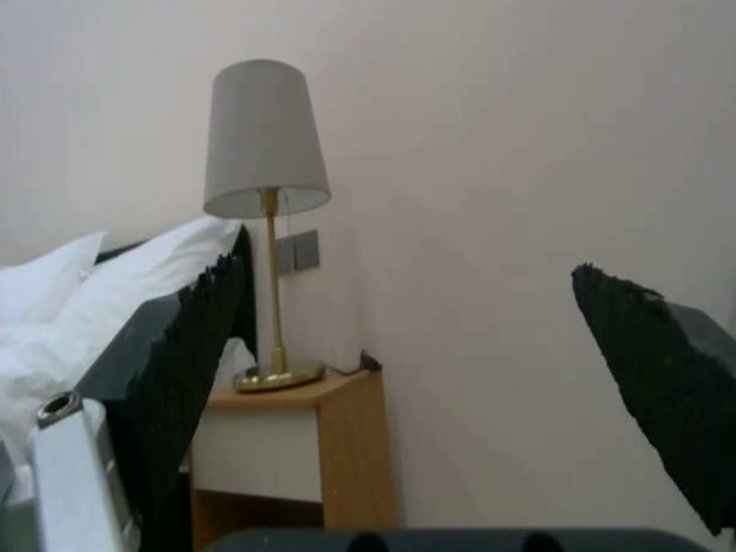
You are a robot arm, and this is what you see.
Give me the range from the camera to the spot at pixel (x=268, y=151).
(A) 55.2 cm (B) 88.8 cm
-> B
Give me the range from the camera to the spot at pixel (x=270, y=445).
(A) 83.2 cm (B) 166.5 cm (C) 333.4 cm
-> A
depth from camera for the spot at pixel (x=245, y=187)
(A) 88.3 cm (B) 171.3 cm
-> A
What distance separates the spot at pixel (x=268, y=151) from the spot at pixel (x=245, y=187)?
(A) 4.5 cm (B) 2.5 cm (C) 1.4 cm (D) 7.9 cm
-> D
